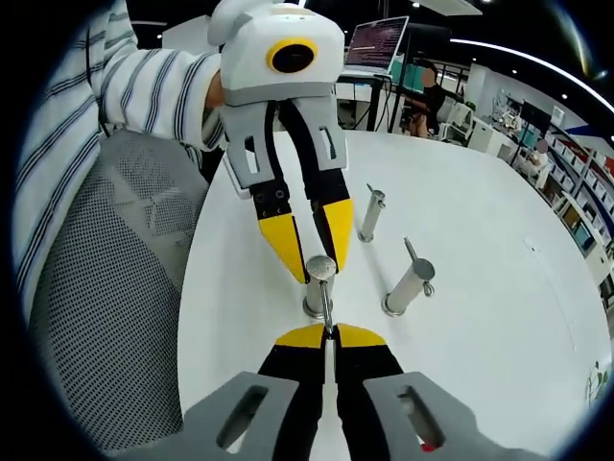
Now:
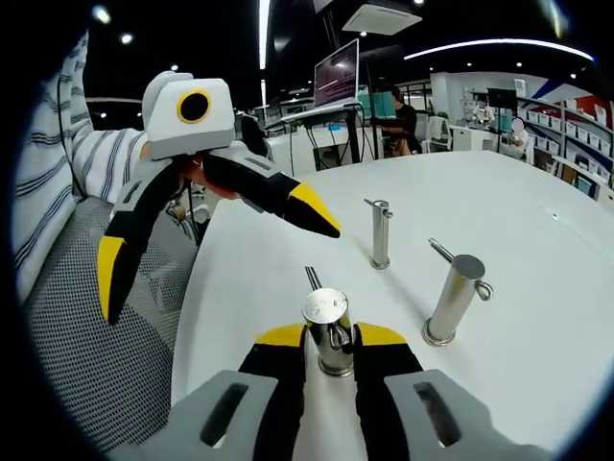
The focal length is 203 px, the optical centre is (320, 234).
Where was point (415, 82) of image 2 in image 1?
[454, 64]
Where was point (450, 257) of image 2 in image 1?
[414, 257]
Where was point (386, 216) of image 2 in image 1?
[379, 205]
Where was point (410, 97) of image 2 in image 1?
[444, 76]
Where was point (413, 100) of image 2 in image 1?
[446, 80]
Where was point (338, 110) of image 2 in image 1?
[366, 77]
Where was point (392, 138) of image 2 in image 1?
[413, 110]
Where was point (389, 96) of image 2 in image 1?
[423, 72]
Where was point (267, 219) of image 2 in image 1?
hidden
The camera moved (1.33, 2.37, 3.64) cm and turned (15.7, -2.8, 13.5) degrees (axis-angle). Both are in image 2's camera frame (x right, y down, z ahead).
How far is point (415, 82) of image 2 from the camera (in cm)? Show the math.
In image 1: (454, 64)
Lens distortion: too large to triangulate
Estimated depth ~ 412.9 cm
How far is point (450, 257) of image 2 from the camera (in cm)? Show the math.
In image 1: (414, 257)
Lens distortion: too large to triangulate
Estimated depth ~ 9.5 cm
